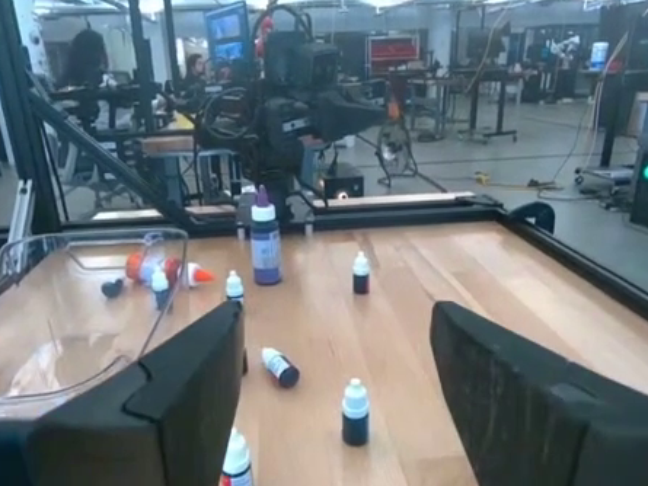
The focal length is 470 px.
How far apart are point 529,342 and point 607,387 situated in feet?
0.056

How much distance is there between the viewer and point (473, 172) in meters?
4.179

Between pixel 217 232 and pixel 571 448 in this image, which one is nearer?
pixel 571 448

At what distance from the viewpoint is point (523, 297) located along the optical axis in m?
0.537

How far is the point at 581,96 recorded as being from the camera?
4527 mm

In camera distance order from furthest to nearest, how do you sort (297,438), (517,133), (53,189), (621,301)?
(517,133), (53,189), (621,301), (297,438)

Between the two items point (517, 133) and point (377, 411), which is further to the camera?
point (517, 133)

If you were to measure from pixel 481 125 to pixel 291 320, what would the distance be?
4.699 m

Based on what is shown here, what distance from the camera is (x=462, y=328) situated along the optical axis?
0.093m

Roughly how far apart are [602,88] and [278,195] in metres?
4.047

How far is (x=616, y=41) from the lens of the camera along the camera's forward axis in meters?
3.786

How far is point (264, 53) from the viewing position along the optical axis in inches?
24.19

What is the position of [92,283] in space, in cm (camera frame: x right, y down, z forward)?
(-30.0, 5.2, 59.6)

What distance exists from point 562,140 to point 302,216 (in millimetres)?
4437

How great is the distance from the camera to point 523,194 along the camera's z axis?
3.941m

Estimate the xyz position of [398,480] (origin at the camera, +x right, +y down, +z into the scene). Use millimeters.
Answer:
(47, 151, 299)

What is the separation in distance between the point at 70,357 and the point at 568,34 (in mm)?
5129

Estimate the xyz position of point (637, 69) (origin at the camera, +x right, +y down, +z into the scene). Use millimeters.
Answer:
(2295, -1278, 3572)

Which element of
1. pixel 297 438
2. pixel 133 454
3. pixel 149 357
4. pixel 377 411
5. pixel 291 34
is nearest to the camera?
pixel 133 454

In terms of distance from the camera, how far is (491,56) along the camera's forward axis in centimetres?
457.5

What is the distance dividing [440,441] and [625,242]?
3.476 metres

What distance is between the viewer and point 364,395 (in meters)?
0.320

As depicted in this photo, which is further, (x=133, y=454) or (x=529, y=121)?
(x=529, y=121)
